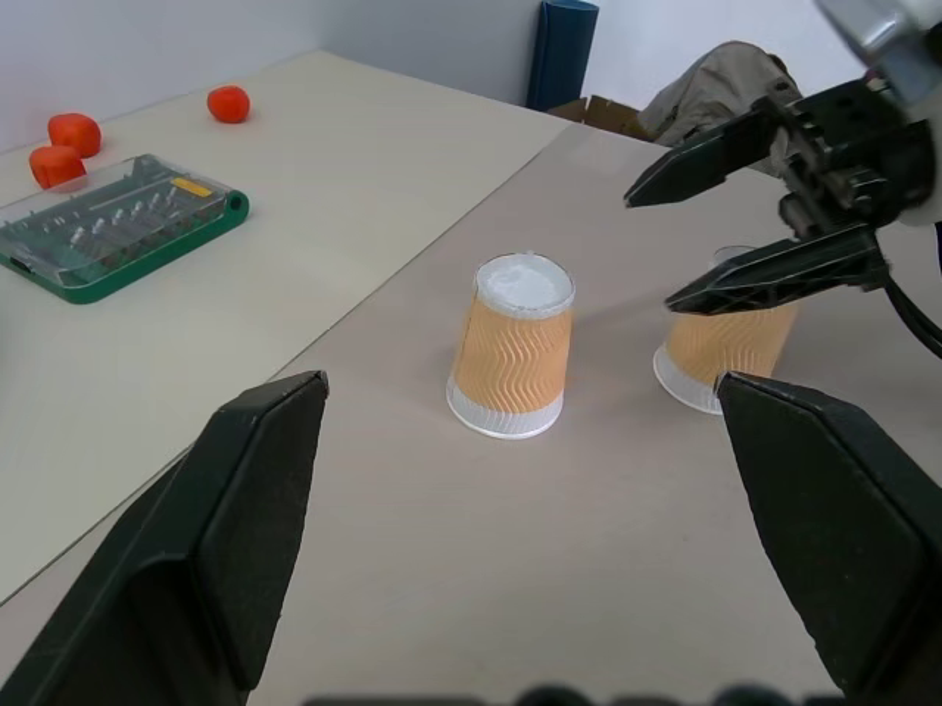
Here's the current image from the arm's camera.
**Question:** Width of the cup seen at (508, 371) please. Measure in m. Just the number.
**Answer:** 0.059

